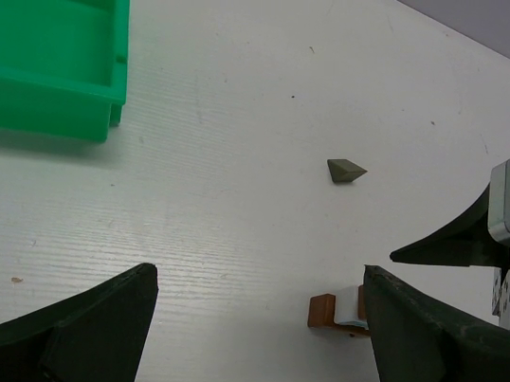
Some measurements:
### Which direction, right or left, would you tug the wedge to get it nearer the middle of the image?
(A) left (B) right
(A) left

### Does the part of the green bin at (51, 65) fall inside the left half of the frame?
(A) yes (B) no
(A) yes

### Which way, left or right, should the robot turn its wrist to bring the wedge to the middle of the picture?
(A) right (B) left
(A) right

